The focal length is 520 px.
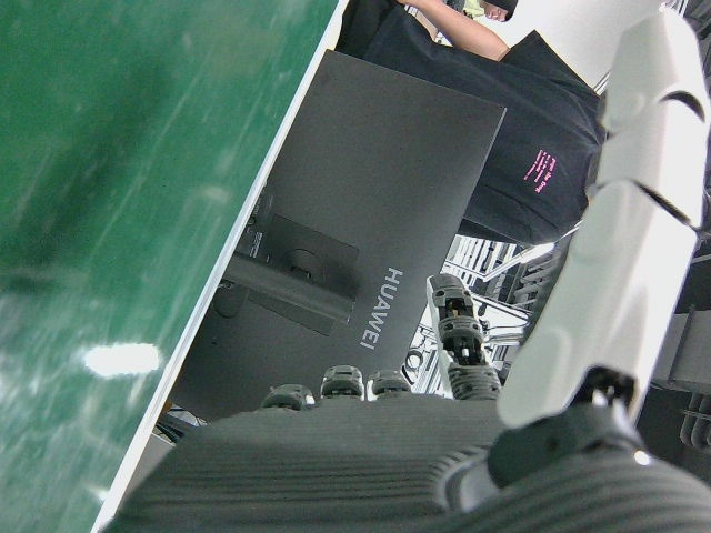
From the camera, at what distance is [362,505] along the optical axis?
0.072 metres

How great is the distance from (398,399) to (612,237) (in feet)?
0.167

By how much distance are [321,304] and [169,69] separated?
0.432 metres

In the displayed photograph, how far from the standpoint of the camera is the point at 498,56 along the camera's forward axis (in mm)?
1424

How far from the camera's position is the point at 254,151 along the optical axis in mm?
246

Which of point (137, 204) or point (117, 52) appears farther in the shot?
point (137, 204)

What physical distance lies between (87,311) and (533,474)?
5.51 inches

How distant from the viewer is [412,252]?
612 mm

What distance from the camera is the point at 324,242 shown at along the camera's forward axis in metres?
0.634

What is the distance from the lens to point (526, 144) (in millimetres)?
1350

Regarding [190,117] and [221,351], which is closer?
[190,117]

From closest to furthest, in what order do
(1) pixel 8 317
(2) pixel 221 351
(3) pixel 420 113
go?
1. (1) pixel 8 317
2. (3) pixel 420 113
3. (2) pixel 221 351

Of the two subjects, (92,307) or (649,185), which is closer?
(649,185)

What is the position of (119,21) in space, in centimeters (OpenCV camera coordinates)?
(-5.8, -6.1, 12.5)

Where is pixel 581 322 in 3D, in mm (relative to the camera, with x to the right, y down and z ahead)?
(33, 8, 76)

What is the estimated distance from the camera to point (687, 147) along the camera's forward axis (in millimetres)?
82

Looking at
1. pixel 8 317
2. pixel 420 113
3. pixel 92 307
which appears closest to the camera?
pixel 8 317

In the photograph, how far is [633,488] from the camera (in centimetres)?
6.0

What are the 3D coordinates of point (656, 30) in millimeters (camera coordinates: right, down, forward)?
(54, -43, 92)

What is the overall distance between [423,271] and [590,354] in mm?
540

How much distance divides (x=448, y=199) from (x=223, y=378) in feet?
1.238

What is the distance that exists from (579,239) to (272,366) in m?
0.620

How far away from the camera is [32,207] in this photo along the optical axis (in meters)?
0.119
